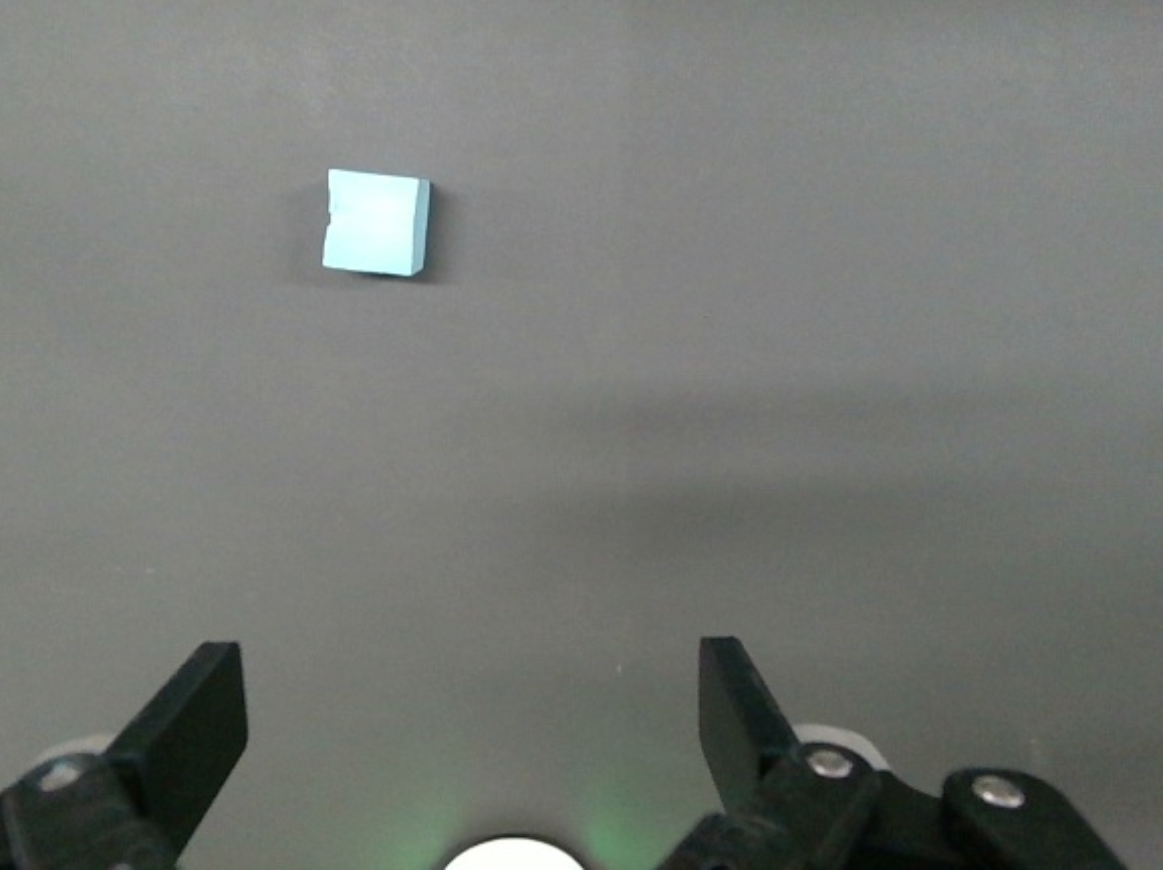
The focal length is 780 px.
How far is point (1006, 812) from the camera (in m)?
0.093
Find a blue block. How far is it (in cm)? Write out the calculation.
Pixel: (377, 234)
Opposite edges: (372, 273), (380, 174)
Span in the image = sqrt((380 - 372)^2 + (273 - 174)^2) = 99 px
True span: about 6.3 cm
Distance = focal length * true span / span in the image = 780 * 6.3 / 99 = 49.6 cm
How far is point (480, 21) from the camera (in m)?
0.525
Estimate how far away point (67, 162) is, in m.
0.544
